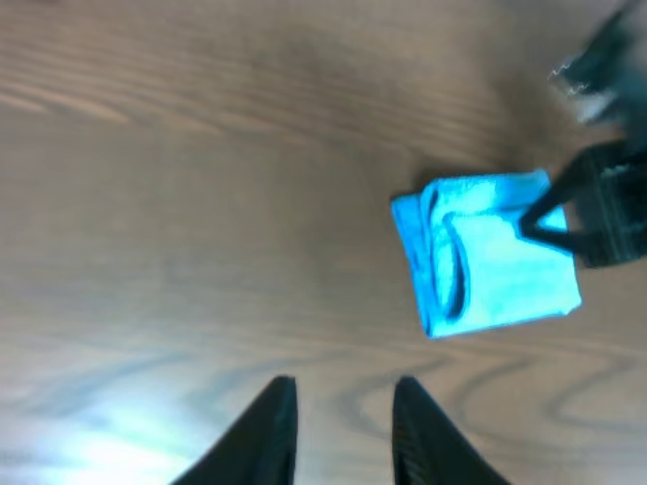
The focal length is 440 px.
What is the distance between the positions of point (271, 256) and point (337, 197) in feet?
0.26

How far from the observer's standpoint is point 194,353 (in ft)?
1.11

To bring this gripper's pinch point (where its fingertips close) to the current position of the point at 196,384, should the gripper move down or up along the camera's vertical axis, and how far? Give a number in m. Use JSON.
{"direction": "down", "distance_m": 0.074}

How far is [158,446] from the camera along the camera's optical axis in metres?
0.32

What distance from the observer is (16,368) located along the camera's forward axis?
0.31 metres

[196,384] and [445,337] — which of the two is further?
[445,337]

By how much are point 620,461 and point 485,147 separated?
12.59 inches

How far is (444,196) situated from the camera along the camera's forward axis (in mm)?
371

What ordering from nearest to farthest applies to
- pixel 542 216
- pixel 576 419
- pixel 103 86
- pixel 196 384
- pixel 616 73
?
pixel 616 73 < pixel 542 216 < pixel 196 384 < pixel 103 86 < pixel 576 419

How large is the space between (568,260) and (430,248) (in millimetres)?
129

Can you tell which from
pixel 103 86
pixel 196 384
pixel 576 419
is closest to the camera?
pixel 196 384

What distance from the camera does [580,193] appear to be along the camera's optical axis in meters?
0.26

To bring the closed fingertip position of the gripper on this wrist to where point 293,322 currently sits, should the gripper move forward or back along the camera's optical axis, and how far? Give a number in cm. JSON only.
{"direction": "forward", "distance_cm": 26.1}

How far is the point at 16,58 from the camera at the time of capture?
0.35 m

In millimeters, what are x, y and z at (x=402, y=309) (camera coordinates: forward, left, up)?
(376, -68, -58)

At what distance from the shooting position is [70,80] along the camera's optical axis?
1.171ft

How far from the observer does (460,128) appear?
421 millimetres

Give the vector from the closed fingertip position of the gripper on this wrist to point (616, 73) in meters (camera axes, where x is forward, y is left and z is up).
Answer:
(0.140, -0.160, 0.128)

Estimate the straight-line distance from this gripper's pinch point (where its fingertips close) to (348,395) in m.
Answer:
0.28

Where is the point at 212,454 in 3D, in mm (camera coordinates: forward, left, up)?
(62, 16, -30)

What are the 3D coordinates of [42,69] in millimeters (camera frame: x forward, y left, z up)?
(354, 223, 138)

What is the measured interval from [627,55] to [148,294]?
1.168ft

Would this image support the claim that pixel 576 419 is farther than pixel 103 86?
Yes

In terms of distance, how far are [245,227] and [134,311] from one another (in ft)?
0.35

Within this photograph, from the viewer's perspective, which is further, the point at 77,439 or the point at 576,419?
the point at 576,419

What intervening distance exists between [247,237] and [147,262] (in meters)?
0.08

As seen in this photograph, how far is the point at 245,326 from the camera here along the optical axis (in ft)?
1.14
